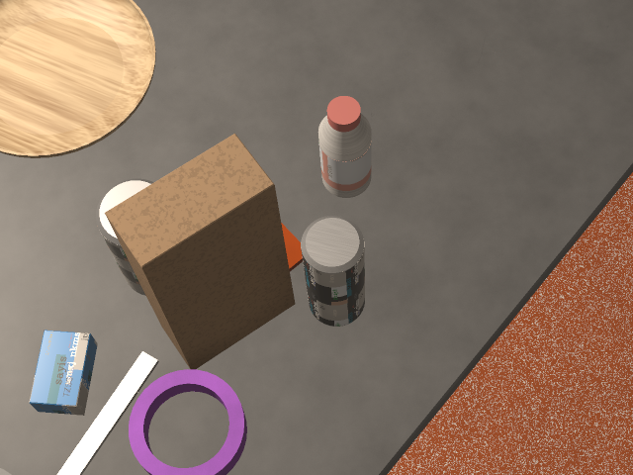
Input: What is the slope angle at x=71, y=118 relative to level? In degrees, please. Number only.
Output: 0
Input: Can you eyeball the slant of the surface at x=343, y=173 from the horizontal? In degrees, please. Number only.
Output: 90
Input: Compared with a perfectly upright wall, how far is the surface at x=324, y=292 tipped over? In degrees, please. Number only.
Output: 0
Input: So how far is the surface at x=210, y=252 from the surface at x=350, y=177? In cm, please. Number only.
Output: 24.2
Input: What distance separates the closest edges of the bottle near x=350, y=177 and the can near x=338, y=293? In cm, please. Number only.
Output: 8.3
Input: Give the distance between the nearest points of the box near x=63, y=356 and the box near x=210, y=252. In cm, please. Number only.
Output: 6.1
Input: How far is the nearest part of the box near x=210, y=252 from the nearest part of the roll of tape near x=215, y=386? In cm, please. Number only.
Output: 0.5
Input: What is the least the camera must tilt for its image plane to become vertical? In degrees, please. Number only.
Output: 65
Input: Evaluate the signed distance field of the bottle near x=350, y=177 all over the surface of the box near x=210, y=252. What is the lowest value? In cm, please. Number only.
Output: 9.7
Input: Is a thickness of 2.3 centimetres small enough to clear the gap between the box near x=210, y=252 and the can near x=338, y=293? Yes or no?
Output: no
